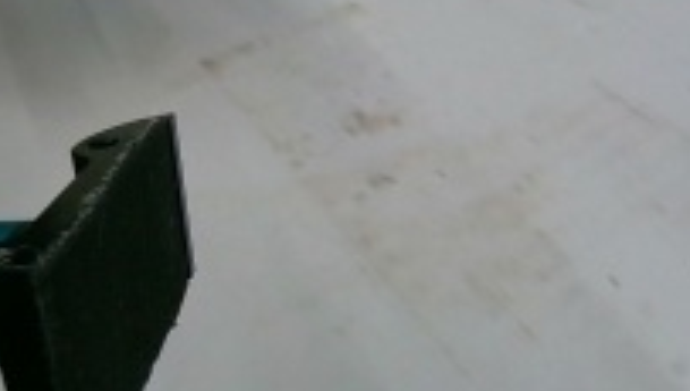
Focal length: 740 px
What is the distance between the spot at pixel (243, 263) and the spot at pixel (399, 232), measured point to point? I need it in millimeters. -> 50 millimetres
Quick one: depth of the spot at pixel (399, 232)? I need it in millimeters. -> Looks like 237 millimetres.
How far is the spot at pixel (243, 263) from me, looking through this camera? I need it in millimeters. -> Roughly 233 millimetres.
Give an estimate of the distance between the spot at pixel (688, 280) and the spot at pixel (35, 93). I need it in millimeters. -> 248 millimetres
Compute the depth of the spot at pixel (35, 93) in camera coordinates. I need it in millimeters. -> I'd say 298 millimetres.
